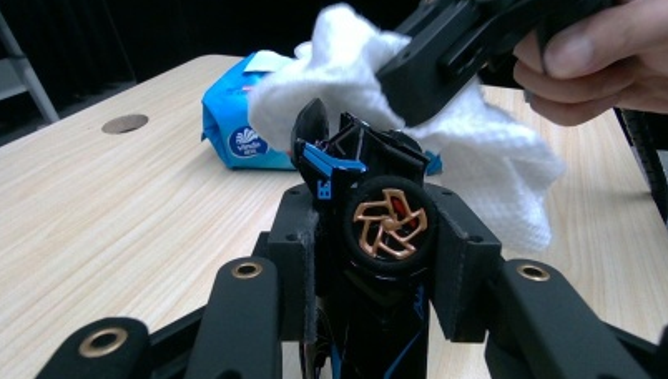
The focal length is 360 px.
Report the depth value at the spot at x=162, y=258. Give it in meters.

Roughly 0.248 m.

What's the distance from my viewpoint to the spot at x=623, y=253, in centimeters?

Depth: 23.7 cm.

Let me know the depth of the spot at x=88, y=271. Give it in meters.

I'd say 0.240 m.

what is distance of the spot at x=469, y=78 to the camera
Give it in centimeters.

Its depth is about 12.5 cm.

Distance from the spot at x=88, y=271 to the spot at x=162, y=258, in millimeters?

They're about 47 mm apart.

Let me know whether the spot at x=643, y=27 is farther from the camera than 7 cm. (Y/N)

Y

